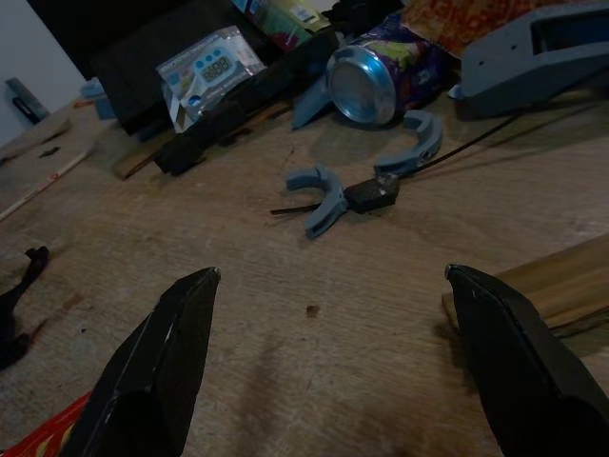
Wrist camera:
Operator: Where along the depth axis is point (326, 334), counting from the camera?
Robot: Approximately 166 mm.
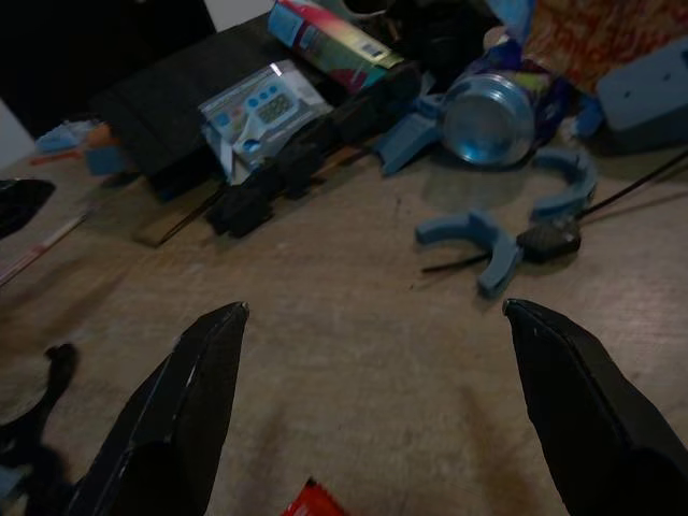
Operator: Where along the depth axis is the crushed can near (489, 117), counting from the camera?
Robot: Approximately 257 mm.
